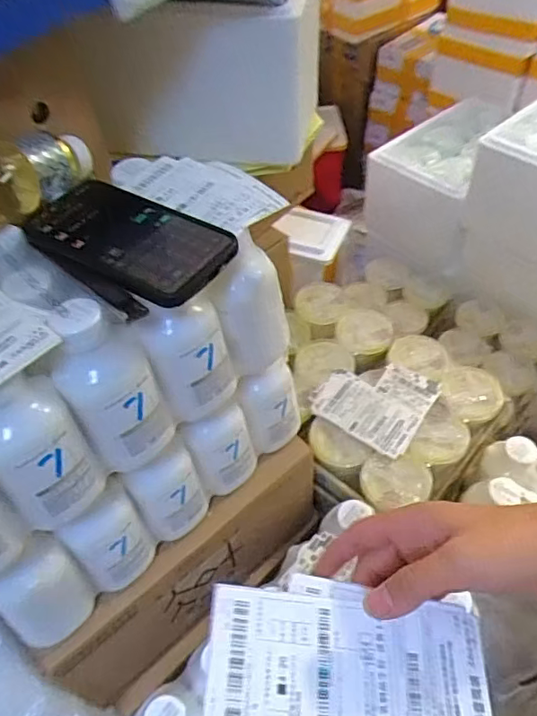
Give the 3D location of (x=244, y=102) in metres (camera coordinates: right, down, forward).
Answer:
(-0.034, -0.363, 0.799)

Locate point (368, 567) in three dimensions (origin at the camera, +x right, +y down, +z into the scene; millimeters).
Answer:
(67, 140, 377)

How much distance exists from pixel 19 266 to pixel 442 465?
54.0 centimetres

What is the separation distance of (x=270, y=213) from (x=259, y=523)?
0.376 m

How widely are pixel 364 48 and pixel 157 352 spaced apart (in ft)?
4.816

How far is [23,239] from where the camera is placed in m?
0.456

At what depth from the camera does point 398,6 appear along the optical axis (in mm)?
1508

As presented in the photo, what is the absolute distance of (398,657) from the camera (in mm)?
344

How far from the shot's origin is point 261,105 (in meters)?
0.811

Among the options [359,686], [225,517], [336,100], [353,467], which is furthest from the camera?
[336,100]

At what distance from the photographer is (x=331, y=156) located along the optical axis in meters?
1.507

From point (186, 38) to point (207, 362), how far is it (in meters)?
0.394

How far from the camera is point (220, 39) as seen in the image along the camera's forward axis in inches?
24.74

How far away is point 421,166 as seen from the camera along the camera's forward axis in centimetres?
109.3

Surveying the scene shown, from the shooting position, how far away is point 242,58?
2.238 ft

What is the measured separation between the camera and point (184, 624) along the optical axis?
675mm

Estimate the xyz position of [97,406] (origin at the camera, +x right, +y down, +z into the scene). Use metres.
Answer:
(-0.127, 0.036, 0.419)

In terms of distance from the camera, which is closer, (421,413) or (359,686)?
(359,686)

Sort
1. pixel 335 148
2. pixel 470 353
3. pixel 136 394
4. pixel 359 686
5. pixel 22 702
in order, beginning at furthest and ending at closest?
pixel 335 148 → pixel 470 353 → pixel 22 702 → pixel 136 394 → pixel 359 686

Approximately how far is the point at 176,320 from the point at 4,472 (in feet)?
0.535

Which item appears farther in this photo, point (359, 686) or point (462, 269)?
point (462, 269)

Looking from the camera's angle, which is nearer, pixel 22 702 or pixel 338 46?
pixel 22 702

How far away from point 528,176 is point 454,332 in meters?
0.287
